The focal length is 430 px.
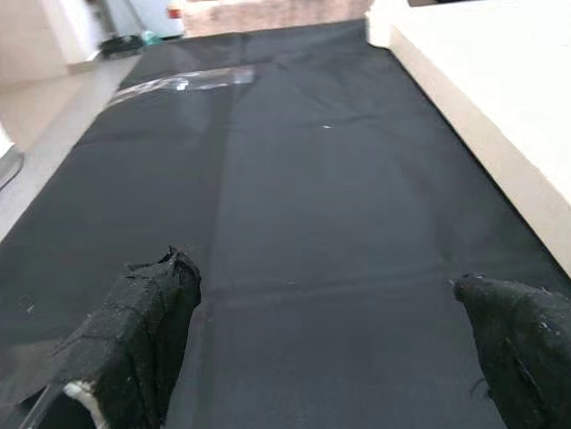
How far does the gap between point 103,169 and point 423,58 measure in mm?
318

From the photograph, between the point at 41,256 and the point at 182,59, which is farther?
the point at 182,59

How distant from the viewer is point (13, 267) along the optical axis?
275 mm

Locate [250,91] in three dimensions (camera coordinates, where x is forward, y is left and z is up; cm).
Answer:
(47.5, 3.9, 13.6)

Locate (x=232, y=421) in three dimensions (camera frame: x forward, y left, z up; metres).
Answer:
(0.176, 0.022, -0.087)

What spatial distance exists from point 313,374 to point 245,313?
51 millimetres

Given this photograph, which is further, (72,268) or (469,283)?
(72,268)

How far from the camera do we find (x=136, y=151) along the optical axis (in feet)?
1.268

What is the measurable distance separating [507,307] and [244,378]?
13.9 cm

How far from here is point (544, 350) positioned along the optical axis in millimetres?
68

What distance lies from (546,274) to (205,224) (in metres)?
0.207

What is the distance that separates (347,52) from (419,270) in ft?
1.299

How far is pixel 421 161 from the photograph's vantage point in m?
0.320

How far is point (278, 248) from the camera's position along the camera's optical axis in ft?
0.853

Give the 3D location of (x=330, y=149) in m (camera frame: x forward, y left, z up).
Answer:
(0.351, -0.037, 0.053)

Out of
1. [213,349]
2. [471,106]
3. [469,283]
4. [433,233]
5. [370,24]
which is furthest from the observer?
[370,24]

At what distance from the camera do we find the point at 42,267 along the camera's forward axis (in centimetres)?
27.2

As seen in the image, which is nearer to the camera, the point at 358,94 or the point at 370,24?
the point at 358,94

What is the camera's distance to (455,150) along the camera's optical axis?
1.071 feet

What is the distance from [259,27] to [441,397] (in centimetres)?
94.9

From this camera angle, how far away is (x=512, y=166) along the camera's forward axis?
0.870 feet

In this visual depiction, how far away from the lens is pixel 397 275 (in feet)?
0.756

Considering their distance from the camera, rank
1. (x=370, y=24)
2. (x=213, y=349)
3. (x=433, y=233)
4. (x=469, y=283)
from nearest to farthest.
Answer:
(x=469, y=283)
(x=213, y=349)
(x=433, y=233)
(x=370, y=24)
